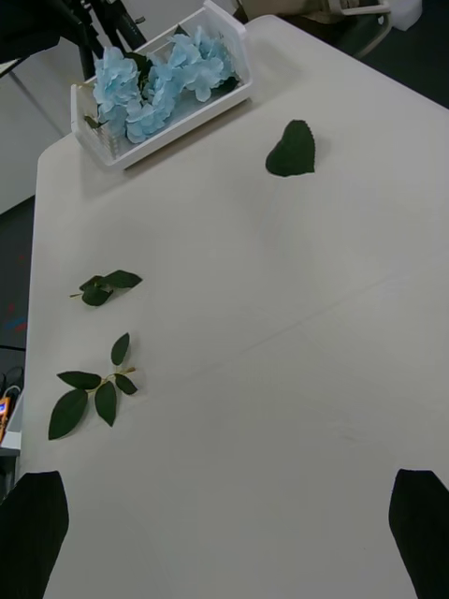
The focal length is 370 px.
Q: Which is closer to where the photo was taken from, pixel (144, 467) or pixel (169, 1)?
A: Pixel (144, 467)
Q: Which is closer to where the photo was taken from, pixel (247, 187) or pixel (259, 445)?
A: Pixel (259, 445)
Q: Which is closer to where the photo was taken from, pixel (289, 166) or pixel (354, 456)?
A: Pixel (354, 456)
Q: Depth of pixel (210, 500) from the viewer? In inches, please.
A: Approximately 13.9 inches
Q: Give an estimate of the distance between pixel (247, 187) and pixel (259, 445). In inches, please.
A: Approximately 15.6 inches
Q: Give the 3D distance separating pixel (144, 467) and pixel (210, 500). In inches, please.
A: Approximately 3.4 inches
